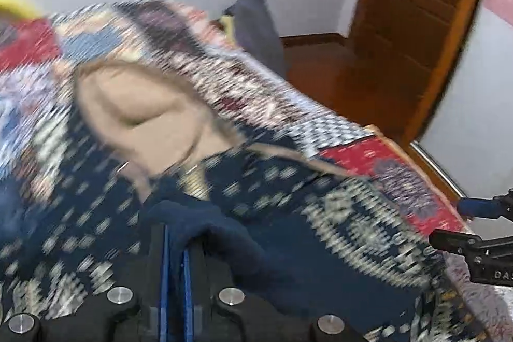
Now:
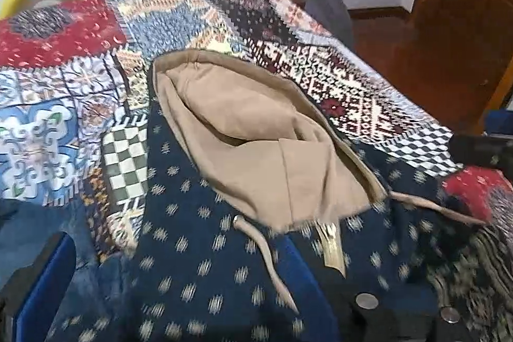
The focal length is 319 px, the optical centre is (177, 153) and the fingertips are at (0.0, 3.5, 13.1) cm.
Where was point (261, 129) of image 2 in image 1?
[154, 109]
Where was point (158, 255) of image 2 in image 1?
[65, 195]
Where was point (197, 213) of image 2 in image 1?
[97, 166]
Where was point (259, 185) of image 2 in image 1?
[145, 145]
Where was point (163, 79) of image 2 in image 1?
[84, 79]
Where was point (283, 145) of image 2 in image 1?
[166, 116]
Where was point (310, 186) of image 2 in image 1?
[183, 141]
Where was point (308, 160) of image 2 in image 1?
[183, 124]
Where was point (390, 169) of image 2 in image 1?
[255, 131]
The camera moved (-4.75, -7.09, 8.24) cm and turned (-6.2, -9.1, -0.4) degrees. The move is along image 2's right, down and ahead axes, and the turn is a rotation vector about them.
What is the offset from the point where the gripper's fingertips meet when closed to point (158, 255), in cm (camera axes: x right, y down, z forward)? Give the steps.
In image 1: (65, 195)
Lens distortion: small
Without the rotation = (65, 195) rotated by (6.2, 9.1, 0.4) degrees = (120, 159)
Parallax in y = 159 - 255 = -96 px
Pixels from centre = 159 - 153 = 6 px
Depth = (focal length · move down - pixels from centre · move ahead) / parallax = (319 · (-7.09) - 6 · 8.24) / (-96) = (-2261.71 - 49.44) / (-96) = -2311.15 / (-96) = 24.1 cm
Right of the camera ≈ -1.5 cm
Down from the camera ≈ 8.0 cm
From the fingertips = (right, down, depth) - fingertips = (-1.5, 8.0, 24.1) - (0.0, 3.5, 13.1) = (-1.5, 4.5, 11.0) cm
Would the fingertips close on that exact spot? no
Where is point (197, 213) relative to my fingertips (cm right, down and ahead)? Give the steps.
In image 1: (97, 166)
Lens distortion: small
Without the rotation = (97, 166) rotated by (6.2, 9.1, 0.4) degrees = (149, 131)
Parallax in y = 131 - 213 = -82 px
Pixels from centre = 131 - 153 = -22 px
Depth = (focal length · move down - pixels from centre · move ahead) / parallax = (319 · (-7.09) - (-22) · 8.24) / (-82) = (-2261.71 - (-181.28)) / (-82) = -2080.43 / (-82) = 25.4 cm
Right of the camera = (x - centre x) · depth / focal length = (197 - 177) · 25.4 / 319 = 1.6 cm
Down from the camera = (y - centre y) · depth / focal length = (213 - 153) · 25.4 / 319 = 4.8 cm
From the fingertips = (right, down, depth) - fingertips = (1.6, 4.8, 25.4) - (0.0, 3.5, 13.1) = (1.6, 1.3, 12.3) cm
Would the fingertips close on that exact spot? no
